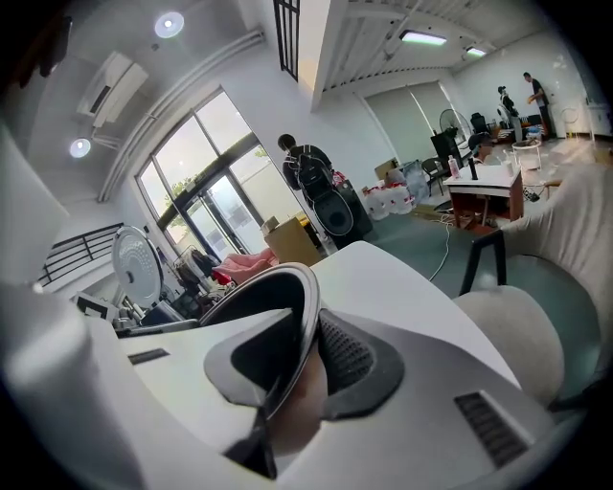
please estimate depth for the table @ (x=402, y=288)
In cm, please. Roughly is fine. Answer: 22 centimetres.
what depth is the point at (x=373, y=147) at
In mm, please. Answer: 2534 millimetres.
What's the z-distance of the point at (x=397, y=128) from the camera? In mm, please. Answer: 2438 millimetres.
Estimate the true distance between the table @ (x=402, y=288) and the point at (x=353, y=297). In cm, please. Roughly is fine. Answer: 9 centimetres.
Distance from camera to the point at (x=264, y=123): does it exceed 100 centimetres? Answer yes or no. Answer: Yes.
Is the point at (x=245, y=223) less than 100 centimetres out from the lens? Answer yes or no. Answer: No.
